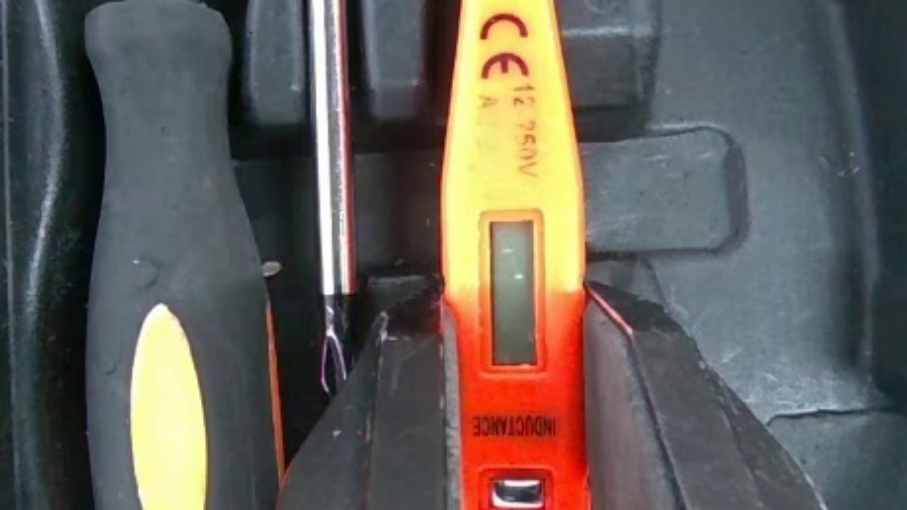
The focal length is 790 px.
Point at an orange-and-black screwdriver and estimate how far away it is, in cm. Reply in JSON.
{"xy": [174, 447], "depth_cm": 9.1}
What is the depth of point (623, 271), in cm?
10.2
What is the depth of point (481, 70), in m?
0.095
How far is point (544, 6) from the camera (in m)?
0.096
